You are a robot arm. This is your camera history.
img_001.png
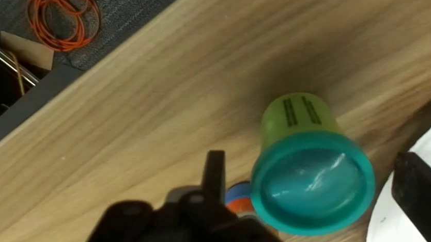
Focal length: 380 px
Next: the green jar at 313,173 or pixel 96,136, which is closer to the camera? green jar at 313,173
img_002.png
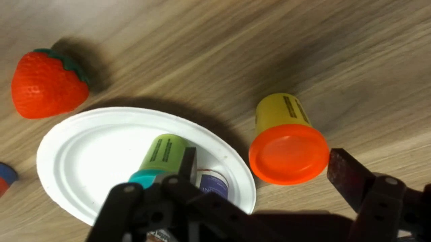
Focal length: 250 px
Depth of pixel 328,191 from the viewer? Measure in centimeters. 26.4
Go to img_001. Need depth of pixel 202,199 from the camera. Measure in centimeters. 11.8
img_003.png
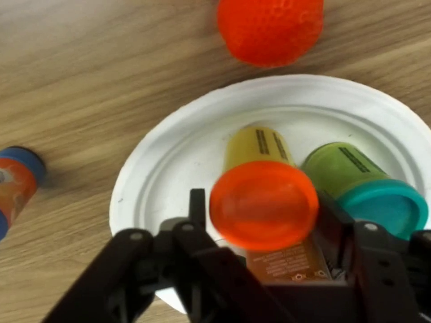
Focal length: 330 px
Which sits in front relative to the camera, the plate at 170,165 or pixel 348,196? pixel 348,196
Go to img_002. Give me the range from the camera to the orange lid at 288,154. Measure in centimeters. 16.2
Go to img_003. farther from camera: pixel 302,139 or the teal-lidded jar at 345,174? pixel 302,139
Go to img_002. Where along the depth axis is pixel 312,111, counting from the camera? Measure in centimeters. 20.3
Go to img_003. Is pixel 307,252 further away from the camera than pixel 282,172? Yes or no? Yes
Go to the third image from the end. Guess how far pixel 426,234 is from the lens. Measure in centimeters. 13.0
